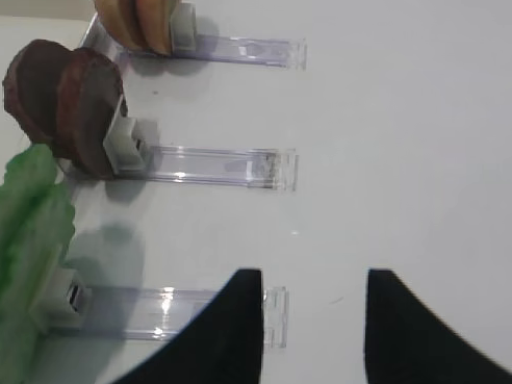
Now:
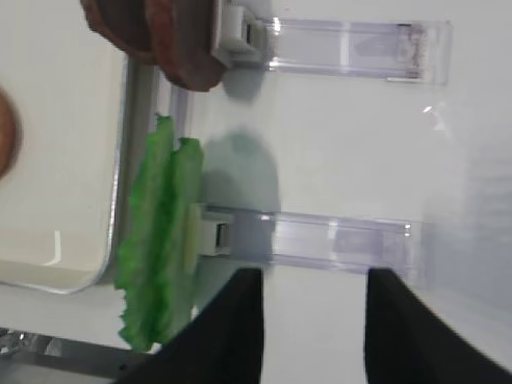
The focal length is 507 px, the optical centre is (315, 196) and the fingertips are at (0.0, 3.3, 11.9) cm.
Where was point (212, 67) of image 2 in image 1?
[101, 155]
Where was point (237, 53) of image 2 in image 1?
[125, 162]
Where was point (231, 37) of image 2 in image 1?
[122, 134]
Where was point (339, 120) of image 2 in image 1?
[207, 215]
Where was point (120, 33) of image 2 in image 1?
[29, 112]
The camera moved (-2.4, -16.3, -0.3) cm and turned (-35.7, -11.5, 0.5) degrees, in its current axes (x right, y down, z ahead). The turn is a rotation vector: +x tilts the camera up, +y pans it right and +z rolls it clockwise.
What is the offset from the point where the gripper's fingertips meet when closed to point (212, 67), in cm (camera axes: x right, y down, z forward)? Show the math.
Match in image 1: (101, 155)
Lens distortion: small
Corrected for the turn = (101, 155) rotated by (35.7, 11.5, -0.5) degrees = (171, -214)
Disparity in y = -214 − 67 = -281 px
Pixels from centre = -214 − 196 = -410 px
Depth = (focal length × move down − pixels from centre × move ahead) ÷ disparity = (507 × (-16.3) − (-410) × (-0.3)) ÷ (-281) = (-8264.1 − 123) ÷ (-281) = -8387.1 ÷ (-281) = 29.8 cm
Right of the camera = (x − centre x) × depth ÷ focal length = (212 − 315) × 29.8 ÷ 507 = -6.1 cm
Down from the camera = (y − centre y) × depth ÷ focal length = (67 − 196) × 29.8 ÷ 507 = -7.6 cm
From the fingertips = (right, down, depth) − fingertips = (-6.1, -7.6, 29.8) − (0.0, 3.3, 11.9) = (-6.1, -10.9, 17.9) cm
Between the fingers? no
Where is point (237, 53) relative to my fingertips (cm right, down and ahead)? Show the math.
Match in image 1: (125, 162)
Lens distortion: small
Corrected for the turn = (125, 162) rotated by (35.7, 11.5, -0.5) degrees = (200, -206)
Disparity in y = -206 − 53 = -259 px
Pixels from centre = -206 − 196 = -402 px
Depth = (focal length × move down − pixels from centre × move ahead) ÷ disparity = (507 × (-16.3) − (-402) × (-0.3)) ÷ (-259) = (-8264.1 − 120.6) ÷ (-259) = -8384.7 ÷ (-259) = 32.4 cm
Right of the camera = (x − centre x) × depth ÷ focal length = (237 − 315) × 32.4 ÷ 507 = -5.0 cm
Down from the camera = (y − centre y) × depth ÷ focal length = (53 − 196) × 32.4 ÷ 507 = -9.1 cm
From the fingertips = (right, down, depth) − fingertips = (-5.0, -9.1, 32.4) − (0.0, 3.3, 11.9) = (-5.0, -12.4, 20.5) cm
Between the fingers? no
